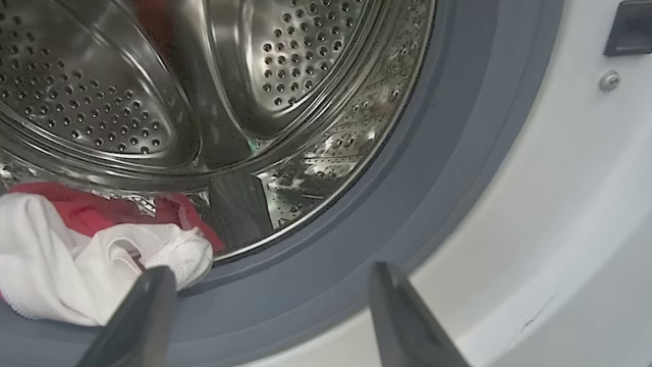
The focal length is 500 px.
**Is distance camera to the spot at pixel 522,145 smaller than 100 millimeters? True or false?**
false

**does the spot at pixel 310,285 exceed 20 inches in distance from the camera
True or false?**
false

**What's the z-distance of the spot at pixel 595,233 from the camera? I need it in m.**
0.264

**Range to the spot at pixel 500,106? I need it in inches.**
8.5

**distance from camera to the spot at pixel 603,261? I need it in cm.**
26.6

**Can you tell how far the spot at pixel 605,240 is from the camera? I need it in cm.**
26.3

